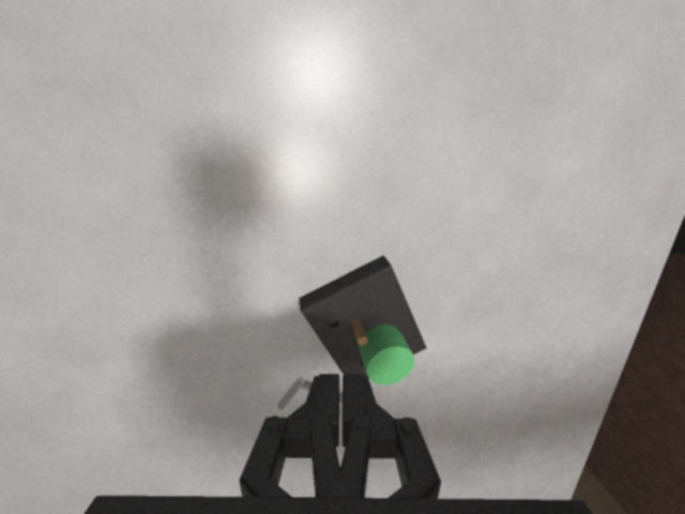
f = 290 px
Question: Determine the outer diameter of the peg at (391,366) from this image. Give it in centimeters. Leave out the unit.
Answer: 3

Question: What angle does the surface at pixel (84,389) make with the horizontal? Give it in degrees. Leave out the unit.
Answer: 0

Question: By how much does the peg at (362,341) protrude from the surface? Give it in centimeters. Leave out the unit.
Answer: 2

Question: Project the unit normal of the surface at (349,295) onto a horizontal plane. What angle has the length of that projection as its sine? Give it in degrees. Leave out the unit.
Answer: 0

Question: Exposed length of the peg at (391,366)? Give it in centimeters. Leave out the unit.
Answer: 2

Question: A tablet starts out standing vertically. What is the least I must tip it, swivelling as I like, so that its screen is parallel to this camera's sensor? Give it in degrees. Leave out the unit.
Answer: 63

